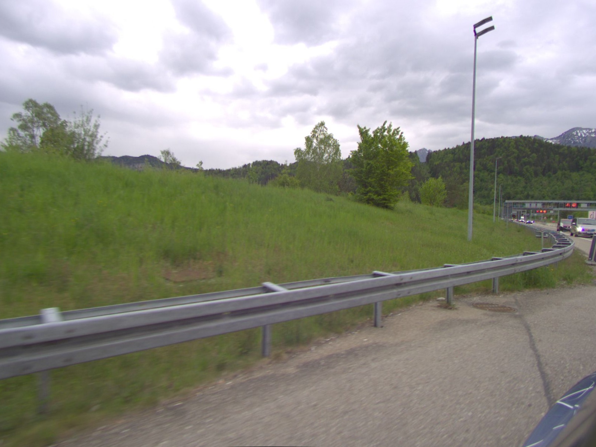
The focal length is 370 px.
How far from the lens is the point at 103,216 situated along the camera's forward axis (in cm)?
768

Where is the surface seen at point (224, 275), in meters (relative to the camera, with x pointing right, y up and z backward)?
(-1.30, -0.87, -6.45)

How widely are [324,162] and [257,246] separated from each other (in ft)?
95.0

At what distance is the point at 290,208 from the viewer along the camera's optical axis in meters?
13.9

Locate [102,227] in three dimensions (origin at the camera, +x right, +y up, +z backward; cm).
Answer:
(-374, -8, -683)

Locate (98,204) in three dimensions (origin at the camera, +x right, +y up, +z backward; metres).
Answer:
(-4.50, 0.42, -8.04)

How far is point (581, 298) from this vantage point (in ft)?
24.2

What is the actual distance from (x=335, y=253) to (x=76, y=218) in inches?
229

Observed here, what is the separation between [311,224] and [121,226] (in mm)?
6222

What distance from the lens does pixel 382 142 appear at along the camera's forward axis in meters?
27.9

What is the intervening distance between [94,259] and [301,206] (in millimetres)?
10141

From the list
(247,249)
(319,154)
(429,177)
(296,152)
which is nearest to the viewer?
(247,249)

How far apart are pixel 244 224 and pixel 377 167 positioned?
1820cm

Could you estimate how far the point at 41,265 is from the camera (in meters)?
4.90

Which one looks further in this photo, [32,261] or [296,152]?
[296,152]

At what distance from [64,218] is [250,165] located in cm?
2146

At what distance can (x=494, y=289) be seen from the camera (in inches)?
312

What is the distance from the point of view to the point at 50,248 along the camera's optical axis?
562cm

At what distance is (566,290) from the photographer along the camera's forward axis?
8153 millimetres

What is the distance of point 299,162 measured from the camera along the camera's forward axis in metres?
36.9

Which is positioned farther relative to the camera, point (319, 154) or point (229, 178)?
point (319, 154)

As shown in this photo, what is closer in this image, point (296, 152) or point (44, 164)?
point (44, 164)

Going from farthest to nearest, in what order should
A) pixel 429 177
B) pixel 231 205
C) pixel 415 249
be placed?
pixel 429 177, pixel 415 249, pixel 231 205
